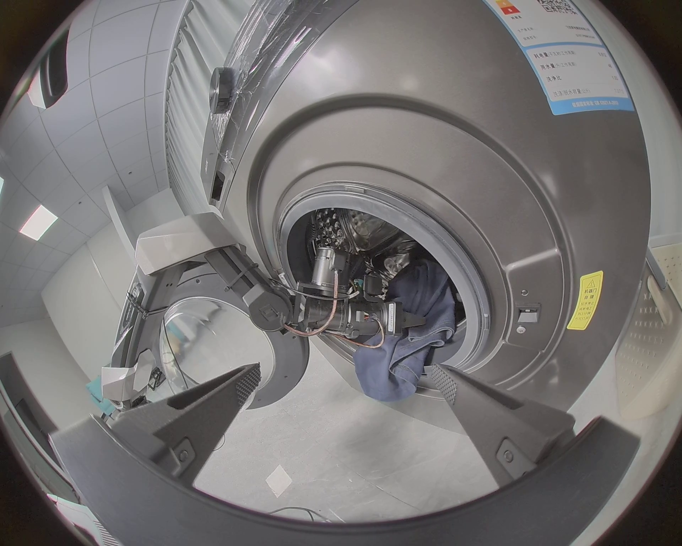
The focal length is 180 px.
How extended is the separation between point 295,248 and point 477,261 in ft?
0.825

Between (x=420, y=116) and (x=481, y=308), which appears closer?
(x=420, y=116)

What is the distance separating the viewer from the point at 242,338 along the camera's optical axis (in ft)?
1.225

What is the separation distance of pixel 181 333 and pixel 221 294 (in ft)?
0.545

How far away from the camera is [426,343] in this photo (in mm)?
270

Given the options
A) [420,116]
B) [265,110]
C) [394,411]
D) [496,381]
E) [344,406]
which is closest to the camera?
[420,116]

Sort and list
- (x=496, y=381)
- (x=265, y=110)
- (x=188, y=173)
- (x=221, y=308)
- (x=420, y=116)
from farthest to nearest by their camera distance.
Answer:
1. (x=188, y=173)
2. (x=221, y=308)
3. (x=496, y=381)
4. (x=265, y=110)
5. (x=420, y=116)

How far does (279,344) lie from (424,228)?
15.18 inches

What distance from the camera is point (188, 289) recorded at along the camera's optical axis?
0.317 m

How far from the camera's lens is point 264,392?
419 mm

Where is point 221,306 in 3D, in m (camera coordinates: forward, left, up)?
(0.343, 0.254, -0.073)

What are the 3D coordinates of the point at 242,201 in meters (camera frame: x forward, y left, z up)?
(0.272, 0.166, 0.118)

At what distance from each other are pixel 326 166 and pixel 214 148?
0.214 m

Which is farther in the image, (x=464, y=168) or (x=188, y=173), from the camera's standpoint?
(x=188, y=173)

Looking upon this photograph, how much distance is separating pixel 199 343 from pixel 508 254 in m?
0.556

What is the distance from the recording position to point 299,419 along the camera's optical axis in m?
0.601

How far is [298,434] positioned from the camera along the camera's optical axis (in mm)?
540

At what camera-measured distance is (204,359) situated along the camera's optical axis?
37.0 cm

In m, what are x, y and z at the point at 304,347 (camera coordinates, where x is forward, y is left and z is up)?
(0.411, 0.088, -0.176)

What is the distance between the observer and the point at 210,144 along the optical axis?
0.734 feet

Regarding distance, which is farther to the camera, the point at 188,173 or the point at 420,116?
the point at 188,173

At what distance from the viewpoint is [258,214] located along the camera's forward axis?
0.281m

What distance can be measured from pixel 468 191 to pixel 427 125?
0.049m
